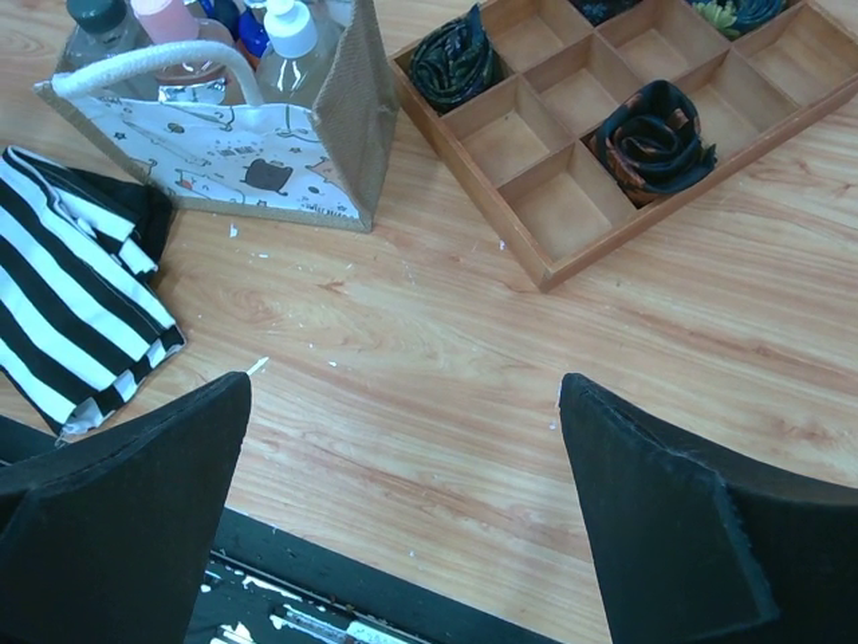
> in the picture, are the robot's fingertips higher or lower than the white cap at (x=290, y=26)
lower
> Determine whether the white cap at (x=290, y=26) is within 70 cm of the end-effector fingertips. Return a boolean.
true
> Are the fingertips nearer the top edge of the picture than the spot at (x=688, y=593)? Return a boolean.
true
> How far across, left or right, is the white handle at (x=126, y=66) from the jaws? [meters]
left 0.142 m
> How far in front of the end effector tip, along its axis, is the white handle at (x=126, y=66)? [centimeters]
approx. 17.9 cm
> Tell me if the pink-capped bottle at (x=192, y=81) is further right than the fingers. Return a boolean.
false
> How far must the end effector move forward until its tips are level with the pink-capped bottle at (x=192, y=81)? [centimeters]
approx. 26.9 cm
